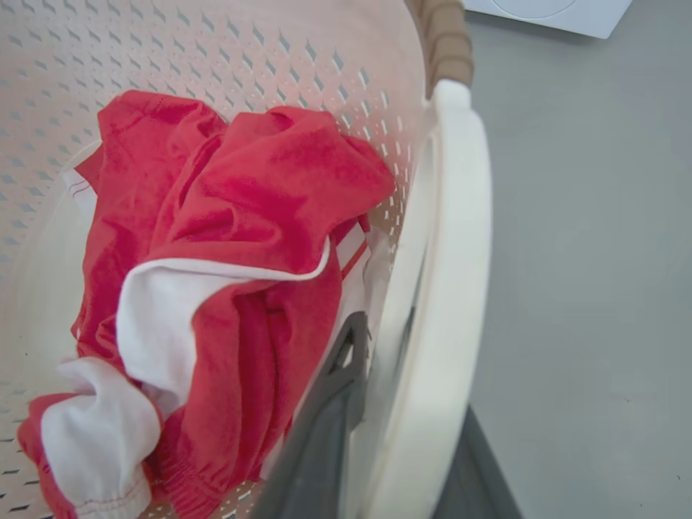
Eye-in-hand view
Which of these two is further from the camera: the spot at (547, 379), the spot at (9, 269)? The farther one is the spot at (9, 269).
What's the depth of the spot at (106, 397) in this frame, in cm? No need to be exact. The camera is 14 cm from the spot at (106, 397).
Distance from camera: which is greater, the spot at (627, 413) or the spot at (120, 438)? The spot at (627, 413), by depth.
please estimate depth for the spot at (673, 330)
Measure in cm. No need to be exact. Around 18 cm.
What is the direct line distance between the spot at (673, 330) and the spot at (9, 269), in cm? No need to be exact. I'd say 40 cm.
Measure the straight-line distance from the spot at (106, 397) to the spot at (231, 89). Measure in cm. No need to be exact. Estimated: 15 cm.
